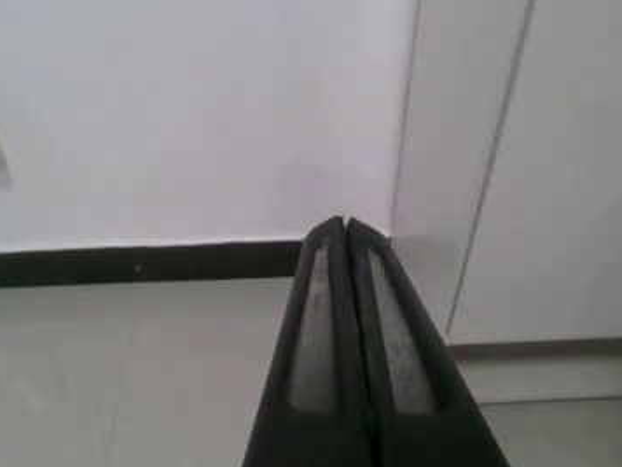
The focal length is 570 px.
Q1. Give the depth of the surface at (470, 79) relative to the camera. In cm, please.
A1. Relative to the camera, the surface at (470, 79) sits at a depth of 44.0 cm.

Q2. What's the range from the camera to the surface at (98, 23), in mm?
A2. Along the camera's viewing axis, the surface at (98, 23) is 551 mm out.

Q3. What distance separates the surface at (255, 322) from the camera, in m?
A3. In camera coordinates, the surface at (255, 322) has a depth of 0.704 m.

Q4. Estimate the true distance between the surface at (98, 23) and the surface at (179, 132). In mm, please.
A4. The actual distance between the surface at (98, 23) and the surface at (179, 132) is close to 132 mm.

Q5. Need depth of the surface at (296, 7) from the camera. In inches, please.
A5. From the lens, the surface at (296, 7) is about 22.1 in away.

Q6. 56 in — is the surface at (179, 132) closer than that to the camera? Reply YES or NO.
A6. YES

